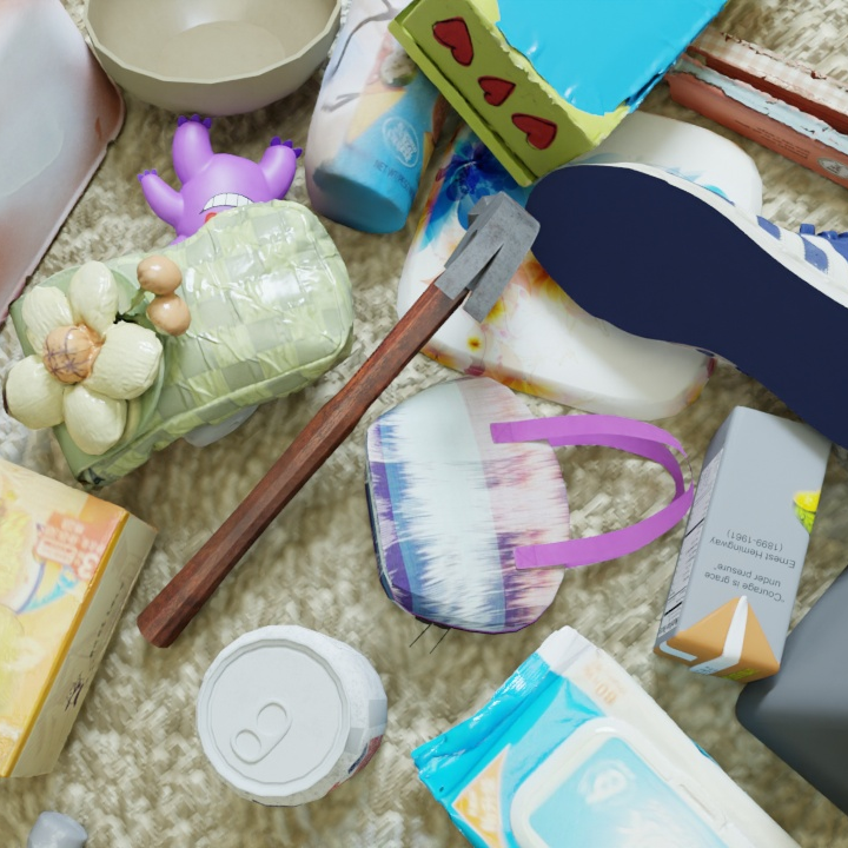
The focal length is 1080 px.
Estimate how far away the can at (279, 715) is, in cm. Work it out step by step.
Edge pixels: (196, 715), (387, 715)
Real size ≈ 9.2 cm
Size in the image = 387 - 196 = 191 px
Distance from the camera = focal length · real size / size in the image = 1080 · 9.2 / 191 = 52.0 cm
